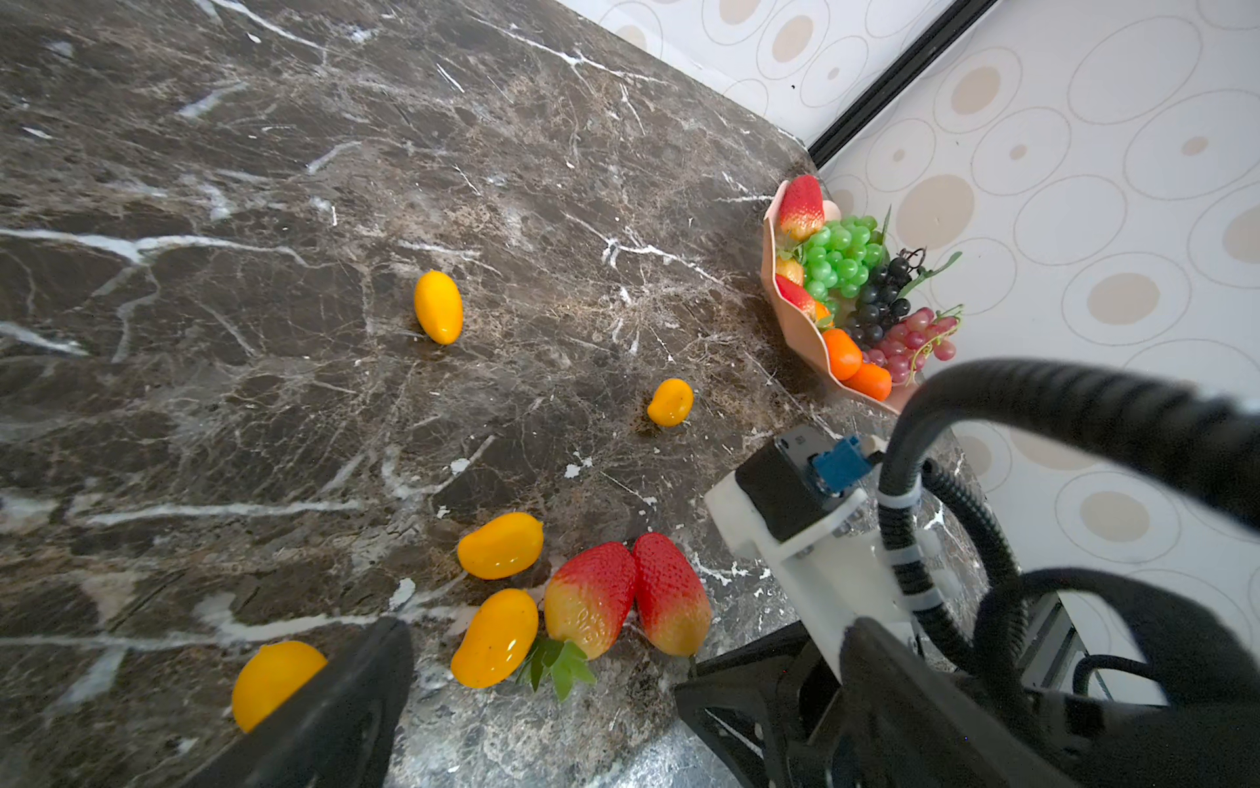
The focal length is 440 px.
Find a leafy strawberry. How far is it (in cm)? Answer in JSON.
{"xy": [588, 597], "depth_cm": 20.2}
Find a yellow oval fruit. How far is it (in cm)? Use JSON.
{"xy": [501, 633], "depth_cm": 18.7}
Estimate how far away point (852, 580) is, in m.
0.158
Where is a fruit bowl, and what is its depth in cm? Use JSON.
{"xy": [798, 329], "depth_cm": 37.4}
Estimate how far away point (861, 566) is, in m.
0.159
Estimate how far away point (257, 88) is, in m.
0.246
